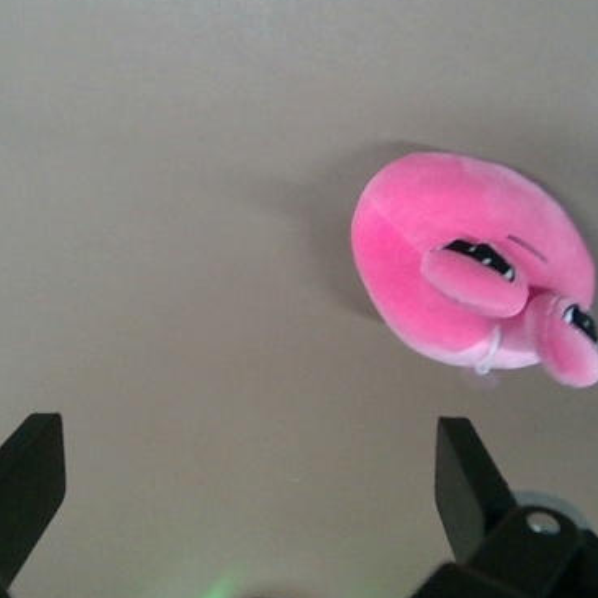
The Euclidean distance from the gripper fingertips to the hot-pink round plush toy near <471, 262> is 23.6 centimetres.
